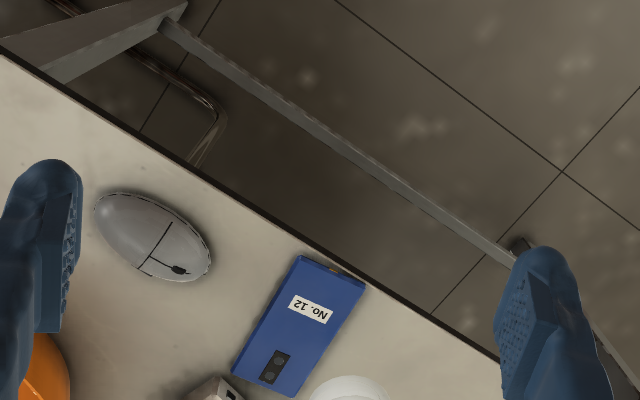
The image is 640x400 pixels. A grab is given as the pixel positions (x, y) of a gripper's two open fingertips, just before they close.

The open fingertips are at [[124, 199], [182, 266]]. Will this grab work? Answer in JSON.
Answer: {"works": false, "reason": "too_narrow"}

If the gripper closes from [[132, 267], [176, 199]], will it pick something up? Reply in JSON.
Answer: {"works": true}

